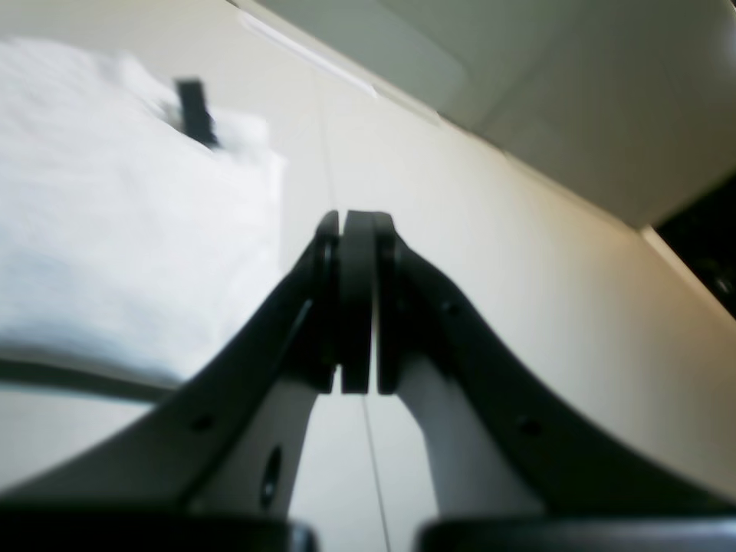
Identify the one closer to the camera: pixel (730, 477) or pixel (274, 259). Pixel (274, 259), by the look of it.
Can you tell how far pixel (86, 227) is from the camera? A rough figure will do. It's 220 mm away.
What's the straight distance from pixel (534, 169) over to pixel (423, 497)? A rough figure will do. About 861 mm apart.
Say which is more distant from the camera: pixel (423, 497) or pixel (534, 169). Pixel (534, 169) is the farther one.
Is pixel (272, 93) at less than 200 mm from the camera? no
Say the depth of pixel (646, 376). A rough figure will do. Estimated at 579 mm.
